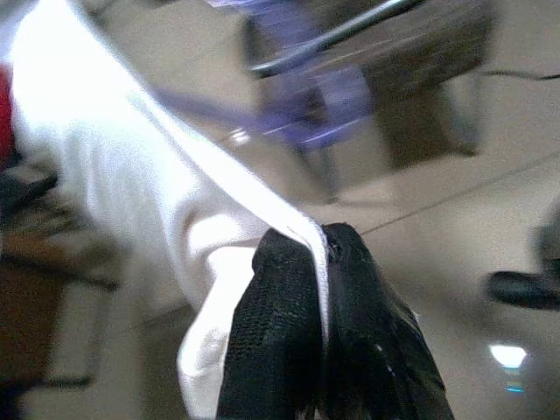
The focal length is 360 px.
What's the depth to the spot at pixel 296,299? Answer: approximately 6.4 centimeters
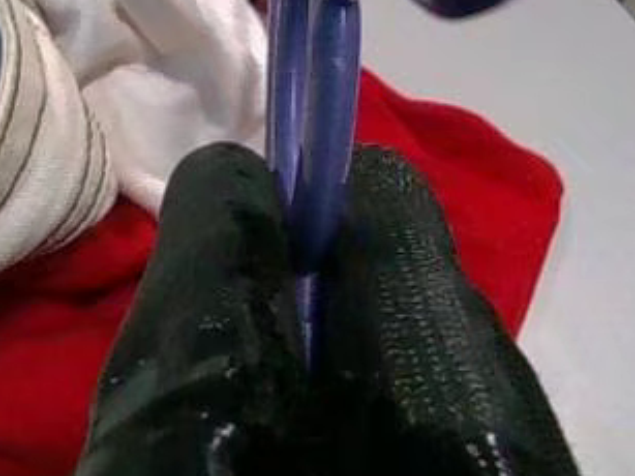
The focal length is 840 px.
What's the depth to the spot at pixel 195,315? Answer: approximately 6.3 centimeters
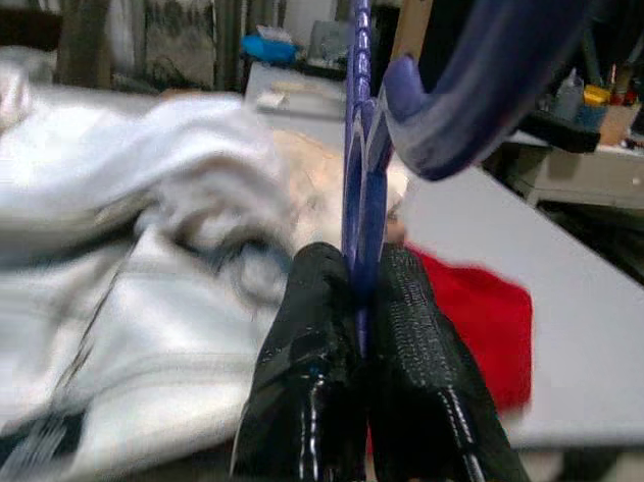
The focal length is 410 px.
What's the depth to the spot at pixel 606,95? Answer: approximately 101.0 centimeters
